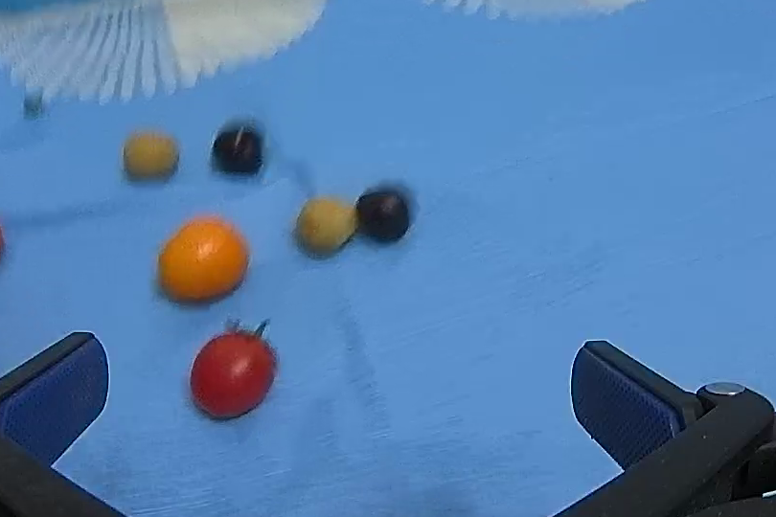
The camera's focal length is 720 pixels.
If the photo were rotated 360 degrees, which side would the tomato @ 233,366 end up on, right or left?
left
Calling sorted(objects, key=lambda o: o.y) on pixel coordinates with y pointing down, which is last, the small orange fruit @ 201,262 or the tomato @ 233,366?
the tomato
